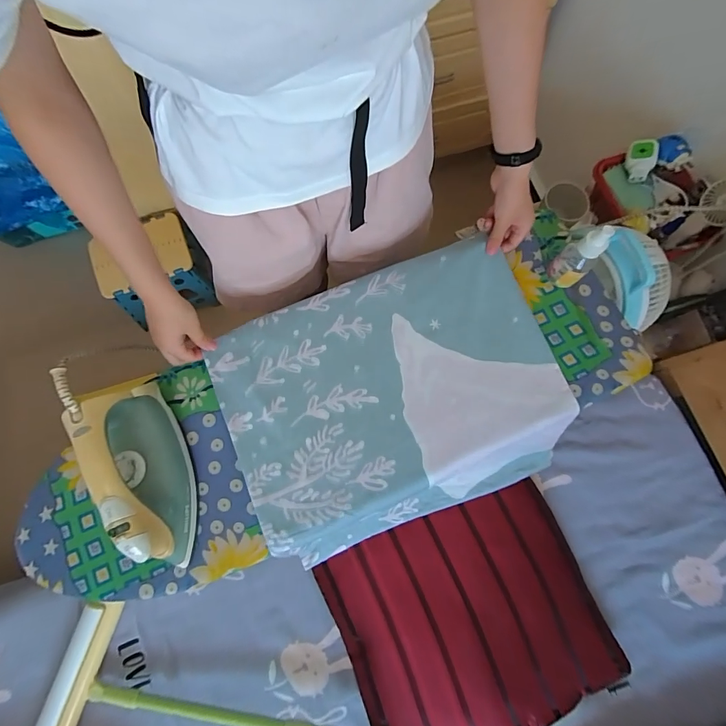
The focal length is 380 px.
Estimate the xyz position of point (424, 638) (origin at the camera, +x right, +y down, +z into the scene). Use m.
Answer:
(0.098, 0.440, 0.614)

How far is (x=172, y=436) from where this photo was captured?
0.517 m

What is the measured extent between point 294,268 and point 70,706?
78.2 centimetres

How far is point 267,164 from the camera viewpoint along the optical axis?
0.414 metres

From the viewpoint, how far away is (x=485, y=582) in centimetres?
63.6

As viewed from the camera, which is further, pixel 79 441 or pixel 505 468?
pixel 505 468

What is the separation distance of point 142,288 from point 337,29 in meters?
0.329

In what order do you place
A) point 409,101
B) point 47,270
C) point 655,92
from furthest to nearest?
1. point 47,270
2. point 655,92
3. point 409,101

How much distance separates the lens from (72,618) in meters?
0.688

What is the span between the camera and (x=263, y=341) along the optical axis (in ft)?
1.862

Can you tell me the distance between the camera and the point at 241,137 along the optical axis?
1.262ft

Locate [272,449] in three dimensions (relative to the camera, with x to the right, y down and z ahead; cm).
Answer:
(-12.5, 11.9, 53.1)

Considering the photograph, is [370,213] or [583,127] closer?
[370,213]

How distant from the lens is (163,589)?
1.635 ft

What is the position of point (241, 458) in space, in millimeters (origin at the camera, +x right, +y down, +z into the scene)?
(-166, 130, 524)

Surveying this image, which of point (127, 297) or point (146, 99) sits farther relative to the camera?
point (127, 297)

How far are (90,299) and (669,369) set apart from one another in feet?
7.612

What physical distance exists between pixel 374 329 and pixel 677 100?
719mm

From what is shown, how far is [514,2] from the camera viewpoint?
0.366 m

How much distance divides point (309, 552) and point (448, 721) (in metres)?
0.323

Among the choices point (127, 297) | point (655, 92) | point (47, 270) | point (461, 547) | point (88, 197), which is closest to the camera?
point (88, 197)

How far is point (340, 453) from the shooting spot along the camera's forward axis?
0.530 metres

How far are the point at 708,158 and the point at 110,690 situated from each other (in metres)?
1.386
